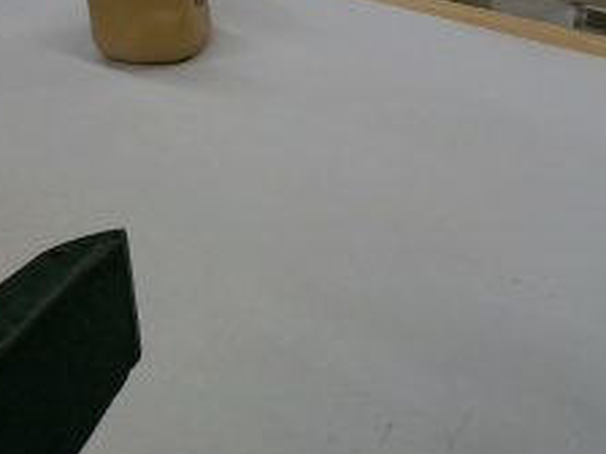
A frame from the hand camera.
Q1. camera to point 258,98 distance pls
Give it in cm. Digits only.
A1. 32.4

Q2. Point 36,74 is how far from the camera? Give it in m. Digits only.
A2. 0.345

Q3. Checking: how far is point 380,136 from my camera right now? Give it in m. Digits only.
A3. 0.293

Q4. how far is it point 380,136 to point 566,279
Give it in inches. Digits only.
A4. 4.7

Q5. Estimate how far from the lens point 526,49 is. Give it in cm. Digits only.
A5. 37.4

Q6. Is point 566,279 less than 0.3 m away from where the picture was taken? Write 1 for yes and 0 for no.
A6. 1

